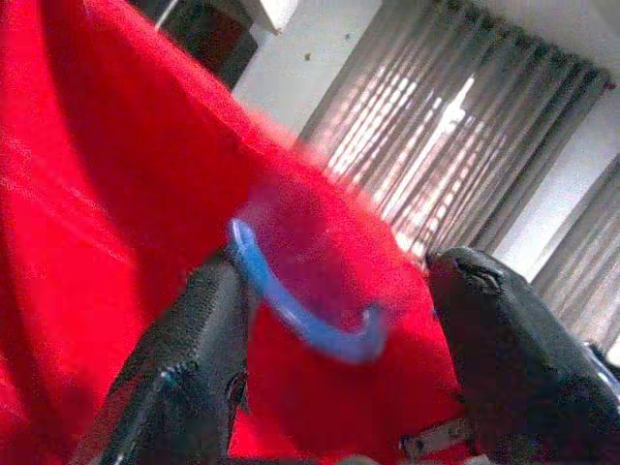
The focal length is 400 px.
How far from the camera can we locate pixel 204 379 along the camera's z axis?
6.3cm

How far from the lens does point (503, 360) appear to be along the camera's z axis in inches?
2.73

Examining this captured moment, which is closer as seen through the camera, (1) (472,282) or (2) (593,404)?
(2) (593,404)

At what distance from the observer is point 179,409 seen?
0.059 meters

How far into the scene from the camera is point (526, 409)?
0.064 metres

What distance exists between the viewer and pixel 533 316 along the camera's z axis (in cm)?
6.9

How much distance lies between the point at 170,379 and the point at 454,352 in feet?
0.196

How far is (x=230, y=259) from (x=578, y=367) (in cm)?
6.5

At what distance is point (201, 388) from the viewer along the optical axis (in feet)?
0.206

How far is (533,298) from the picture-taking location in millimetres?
73

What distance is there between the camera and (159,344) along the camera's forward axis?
0.208 feet

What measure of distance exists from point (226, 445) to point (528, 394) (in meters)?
0.054

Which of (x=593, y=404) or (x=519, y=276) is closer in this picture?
(x=593, y=404)

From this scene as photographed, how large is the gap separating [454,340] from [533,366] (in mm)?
24

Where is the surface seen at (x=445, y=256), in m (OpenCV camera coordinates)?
(0.031, 0.005, 0.093)

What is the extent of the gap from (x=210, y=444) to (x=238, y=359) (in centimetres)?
1.6

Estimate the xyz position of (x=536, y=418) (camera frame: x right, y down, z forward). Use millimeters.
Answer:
(35, 29, 62)

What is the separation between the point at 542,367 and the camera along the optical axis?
2.44 inches

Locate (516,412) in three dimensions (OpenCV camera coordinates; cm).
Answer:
(3.4, 3.0, 6.6)
